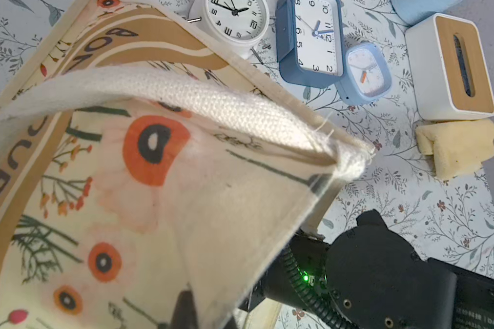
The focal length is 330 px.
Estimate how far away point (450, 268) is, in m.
0.180
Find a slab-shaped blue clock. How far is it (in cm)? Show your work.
Pixel: (309, 27)
Opposite edges: (276, 37), (342, 35)
Span in the image = sqrt((342 - 276)^2 + (37 - 35)^2) = 66 px
Real span: about 10.7 cm
Depth = focal length * real span / span in the image = 330 * 10.7 / 66 = 53.5 cm
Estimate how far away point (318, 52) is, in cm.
49.7
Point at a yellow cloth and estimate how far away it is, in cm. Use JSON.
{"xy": [459, 143], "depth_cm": 58.6}
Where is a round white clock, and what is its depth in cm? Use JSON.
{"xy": [231, 9], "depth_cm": 45.1}
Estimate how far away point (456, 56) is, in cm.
60.5
